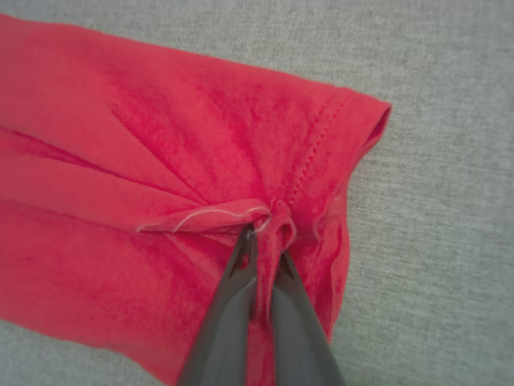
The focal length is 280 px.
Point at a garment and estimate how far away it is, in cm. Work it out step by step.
Position in the image: (89, 149)
Endpoints: (67, 339), (139, 42)
Size in pixels = √((139 - 67)² + (339 - 42)²) = 306 px
Real size ≈ 13.2 cm
Depth = focal length · real size / size in pixels = 280 · 13.2 / 306 = 12.1 cm
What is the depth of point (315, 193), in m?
0.094
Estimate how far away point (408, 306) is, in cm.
9.5
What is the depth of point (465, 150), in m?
0.097
